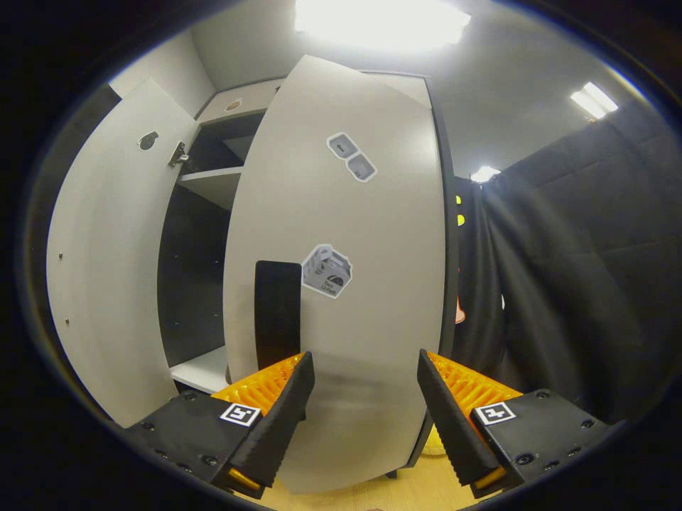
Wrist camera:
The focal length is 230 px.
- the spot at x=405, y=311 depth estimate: 0.248 metres.
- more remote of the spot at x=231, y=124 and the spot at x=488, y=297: The spot at x=488, y=297.
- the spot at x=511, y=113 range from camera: 0.931 metres.
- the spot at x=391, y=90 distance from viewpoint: 0.301 metres.
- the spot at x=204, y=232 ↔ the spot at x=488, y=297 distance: 1.083 metres.
